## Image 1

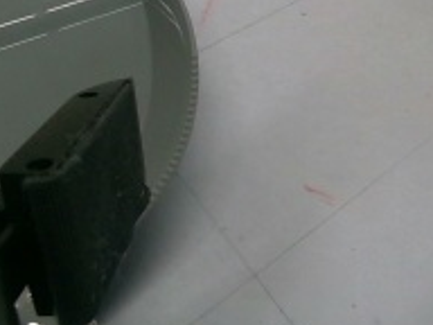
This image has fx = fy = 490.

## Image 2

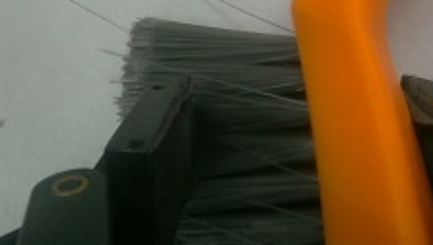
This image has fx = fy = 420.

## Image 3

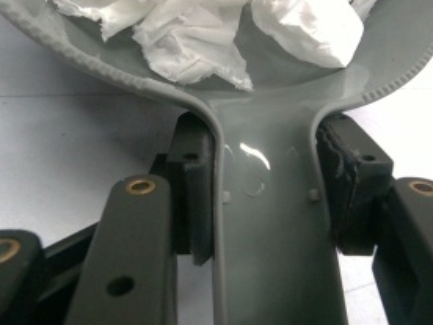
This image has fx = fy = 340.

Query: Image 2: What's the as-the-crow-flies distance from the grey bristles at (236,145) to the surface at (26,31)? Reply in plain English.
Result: Straight-line distance, the grey bristles at (236,145) to the surface at (26,31): 9.6 cm.
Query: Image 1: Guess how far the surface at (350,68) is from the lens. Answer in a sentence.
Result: The picture puts the surface at (350,68) at a depth of 21.6 cm.
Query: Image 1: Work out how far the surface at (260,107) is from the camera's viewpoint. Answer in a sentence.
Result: The z-distance from the camera to the surface at (260,107) is 20.6 cm.
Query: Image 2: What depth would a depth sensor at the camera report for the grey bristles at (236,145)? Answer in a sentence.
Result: By my estimate, the grey bristles at (236,145) are 10.0 cm from the camera.
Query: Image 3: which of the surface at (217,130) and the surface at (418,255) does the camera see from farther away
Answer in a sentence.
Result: Out of the surface at (217,130) and the surface at (418,255), the one further from the camera is the surface at (217,130).
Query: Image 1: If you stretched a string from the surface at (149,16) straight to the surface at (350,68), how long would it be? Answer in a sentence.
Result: Measured in 3D, the distance from the surface at (149,16) to the surface at (350,68) is 9.3 cm.
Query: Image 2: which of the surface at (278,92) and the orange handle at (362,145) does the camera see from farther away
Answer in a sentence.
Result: Given the surface at (278,92) and the orange handle at (362,145), the farther one from the lens is the surface at (278,92).
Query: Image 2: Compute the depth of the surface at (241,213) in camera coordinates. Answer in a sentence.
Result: From where the picture was taken, the surface at (241,213) is about 9.7 cm away.
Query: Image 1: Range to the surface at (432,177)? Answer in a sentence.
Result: The camera sees the surface at (432,177) at a depth of 19.4 cm.
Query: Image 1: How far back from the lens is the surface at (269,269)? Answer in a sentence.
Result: By my estimate, the surface at (269,269) is 17.8 cm from the camera.
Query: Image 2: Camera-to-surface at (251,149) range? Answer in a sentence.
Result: From the lens, the surface at (251,149) is about 9.9 cm away.
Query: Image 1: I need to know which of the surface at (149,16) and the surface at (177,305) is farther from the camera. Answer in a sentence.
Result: Looking at the surface at (149,16) and the surface at (177,305), the one further back is the surface at (149,16).
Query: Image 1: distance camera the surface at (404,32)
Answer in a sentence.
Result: The surface at (404,32) lies at roughly 22.6 cm from the camera.
